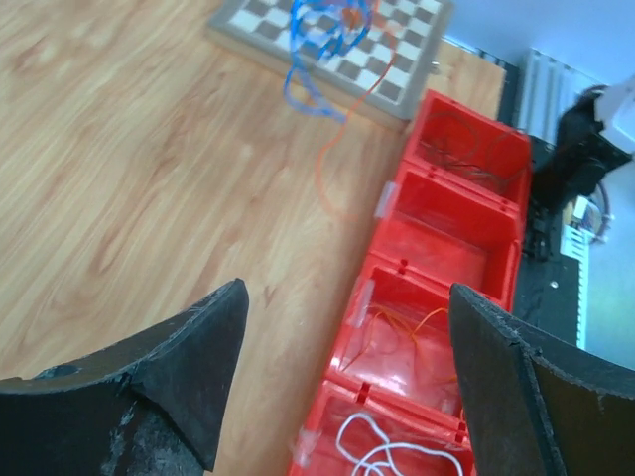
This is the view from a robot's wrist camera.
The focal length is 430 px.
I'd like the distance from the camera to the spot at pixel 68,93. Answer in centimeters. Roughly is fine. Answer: It's about 49 centimeters away.
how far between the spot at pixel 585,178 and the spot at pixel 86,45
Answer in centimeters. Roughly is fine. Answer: Roughly 60 centimeters in a straight line.
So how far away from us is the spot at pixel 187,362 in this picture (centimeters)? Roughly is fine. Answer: It's 10 centimeters away.
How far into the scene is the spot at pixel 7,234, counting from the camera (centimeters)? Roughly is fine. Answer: It's 42 centimeters away.
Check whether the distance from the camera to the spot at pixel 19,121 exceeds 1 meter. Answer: nope
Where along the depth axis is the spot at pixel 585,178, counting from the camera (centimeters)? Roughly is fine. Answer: Somewhere near 47 centimeters.
